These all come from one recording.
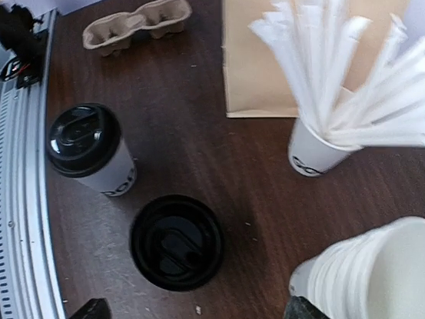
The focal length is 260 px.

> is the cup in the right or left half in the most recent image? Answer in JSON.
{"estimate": "right"}
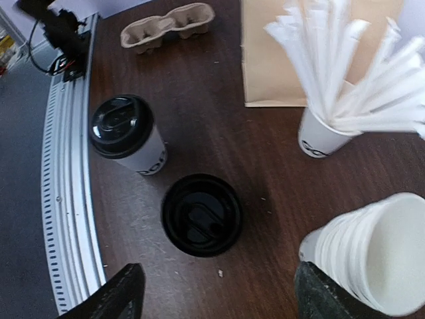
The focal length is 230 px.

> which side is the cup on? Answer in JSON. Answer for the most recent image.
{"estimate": "right"}
